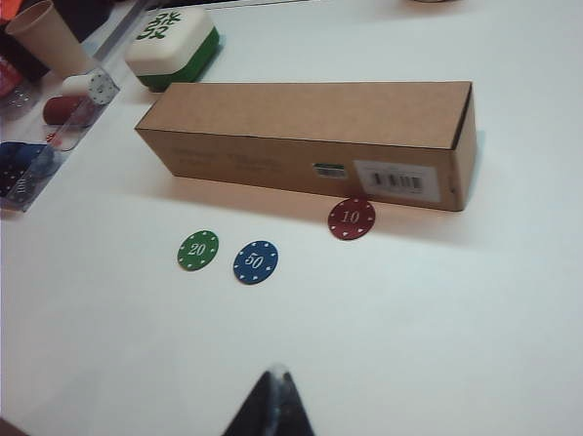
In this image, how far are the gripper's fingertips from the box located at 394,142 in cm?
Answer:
The fingertips are 22 centimetres from the box located at 394,142.
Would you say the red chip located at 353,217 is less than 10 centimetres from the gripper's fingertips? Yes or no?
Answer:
no
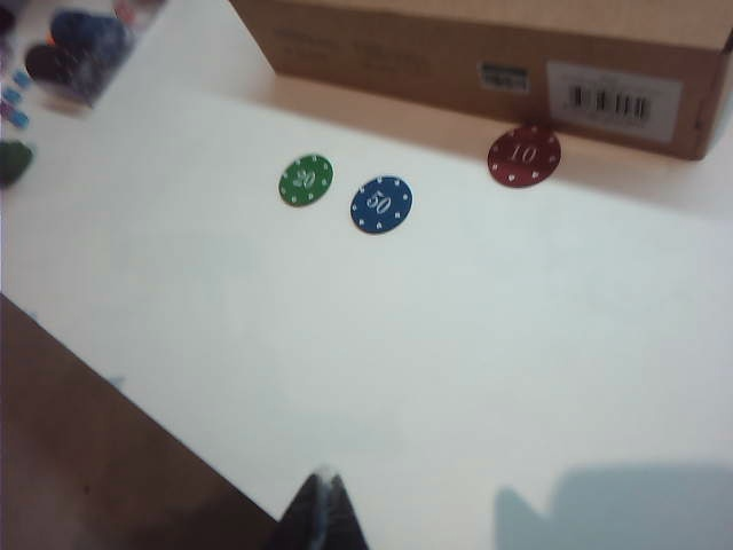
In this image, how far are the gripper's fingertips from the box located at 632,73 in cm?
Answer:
The fingertips are 22 centimetres from the box.
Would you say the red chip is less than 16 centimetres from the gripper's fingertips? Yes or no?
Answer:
no
